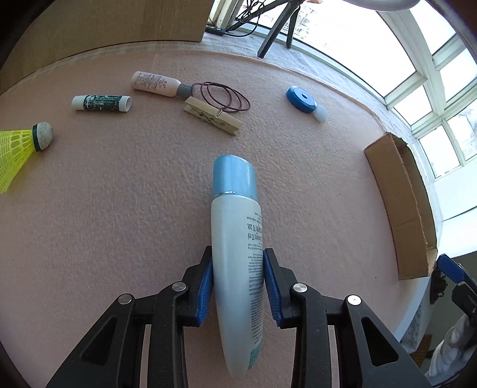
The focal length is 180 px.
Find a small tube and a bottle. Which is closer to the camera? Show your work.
Small tube: at (155, 84), depth ≈ 14.1 cm
Bottle: at (235, 257), depth ≈ 9.3 cm
Comparison: 9.3 < 14.1
Answer: bottle
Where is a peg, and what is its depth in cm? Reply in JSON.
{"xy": [212, 116], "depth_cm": 15.5}
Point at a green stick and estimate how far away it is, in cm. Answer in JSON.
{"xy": [101, 103], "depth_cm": 11.7}
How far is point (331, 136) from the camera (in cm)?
23.8
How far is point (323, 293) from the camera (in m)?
0.149
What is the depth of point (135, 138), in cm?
13.2
